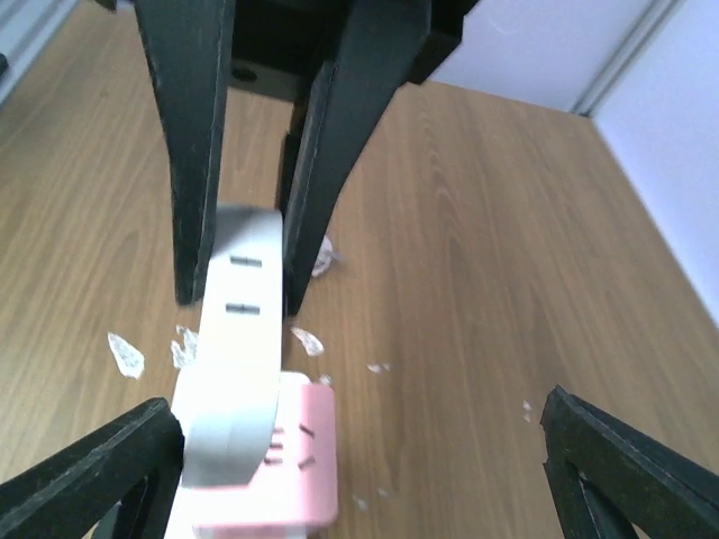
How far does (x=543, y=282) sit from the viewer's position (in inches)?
16.73

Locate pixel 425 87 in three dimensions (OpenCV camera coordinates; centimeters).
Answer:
(8.6, -24.9, 59.3)

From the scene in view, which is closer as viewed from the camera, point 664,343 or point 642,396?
point 642,396

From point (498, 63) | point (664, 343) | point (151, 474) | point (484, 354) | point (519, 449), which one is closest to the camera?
point (151, 474)

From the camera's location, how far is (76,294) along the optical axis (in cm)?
29.5

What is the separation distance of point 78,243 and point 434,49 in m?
0.302

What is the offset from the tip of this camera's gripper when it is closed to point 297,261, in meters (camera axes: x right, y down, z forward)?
(-0.016, -0.035, 0.010)

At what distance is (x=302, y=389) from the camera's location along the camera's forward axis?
0.205 metres

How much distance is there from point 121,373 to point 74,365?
0.091 ft

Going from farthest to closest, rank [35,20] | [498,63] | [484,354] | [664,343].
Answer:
[498,63] → [35,20] → [664,343] → [484,354]

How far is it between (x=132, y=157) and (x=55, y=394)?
0.697ft

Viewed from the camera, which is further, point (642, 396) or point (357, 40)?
point (642, 396)

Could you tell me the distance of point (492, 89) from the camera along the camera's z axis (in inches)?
26.99

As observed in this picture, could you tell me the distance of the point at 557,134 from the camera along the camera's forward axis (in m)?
0.611

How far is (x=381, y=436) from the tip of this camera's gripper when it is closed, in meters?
0.214

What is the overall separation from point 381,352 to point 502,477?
0.120 metres

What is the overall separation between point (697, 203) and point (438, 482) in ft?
1.559

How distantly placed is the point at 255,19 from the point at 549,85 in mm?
704

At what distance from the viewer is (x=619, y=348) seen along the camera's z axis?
1.314 feet

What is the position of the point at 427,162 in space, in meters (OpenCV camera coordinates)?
(0.074, -0.122, 0.490)

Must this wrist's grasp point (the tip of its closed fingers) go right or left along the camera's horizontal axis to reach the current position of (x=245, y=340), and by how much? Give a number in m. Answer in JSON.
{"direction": "left", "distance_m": 0.025}

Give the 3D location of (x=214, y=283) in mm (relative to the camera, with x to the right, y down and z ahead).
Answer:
(-32, 3, 97)

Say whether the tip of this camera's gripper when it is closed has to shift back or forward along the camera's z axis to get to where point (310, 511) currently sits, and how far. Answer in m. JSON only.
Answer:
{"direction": "forward", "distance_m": 0.081}

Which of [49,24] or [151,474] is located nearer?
[151,474]

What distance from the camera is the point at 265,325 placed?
98mm

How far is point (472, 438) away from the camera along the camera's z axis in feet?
1.019

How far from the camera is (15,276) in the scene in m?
0.291
